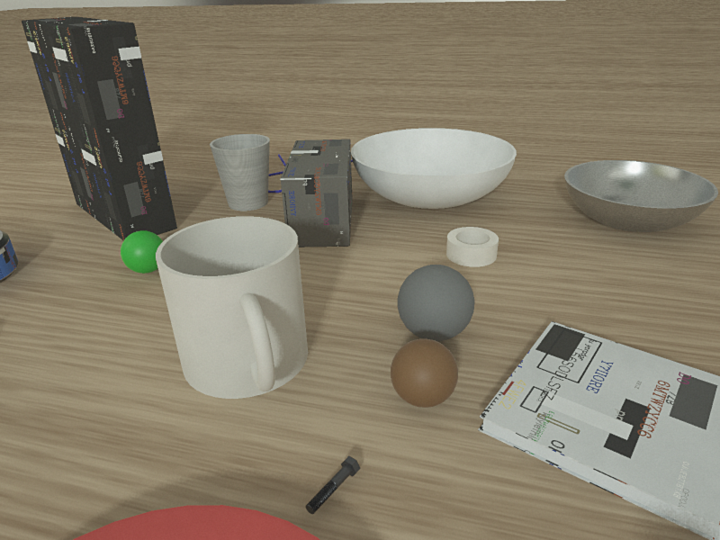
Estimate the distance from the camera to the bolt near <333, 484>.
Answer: 0.287m
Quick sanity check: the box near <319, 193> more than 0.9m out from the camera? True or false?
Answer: false
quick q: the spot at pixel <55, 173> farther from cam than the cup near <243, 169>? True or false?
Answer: true
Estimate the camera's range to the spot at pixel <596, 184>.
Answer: 0.627m
